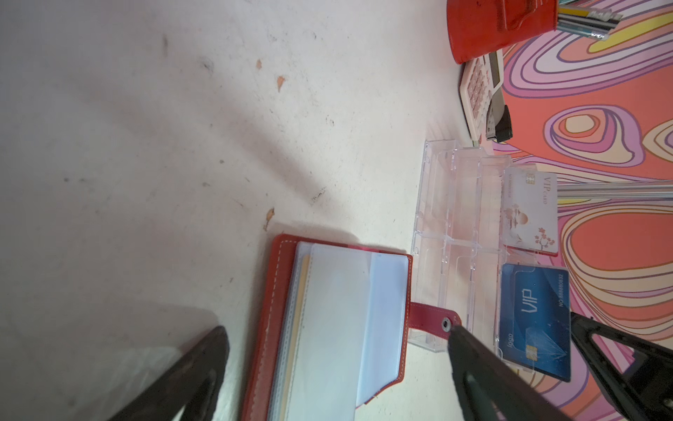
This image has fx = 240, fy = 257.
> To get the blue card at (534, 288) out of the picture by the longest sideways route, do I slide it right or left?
Left.
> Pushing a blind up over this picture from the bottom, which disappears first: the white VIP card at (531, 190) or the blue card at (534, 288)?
The blue card.
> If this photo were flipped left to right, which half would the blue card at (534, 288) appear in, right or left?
Left.
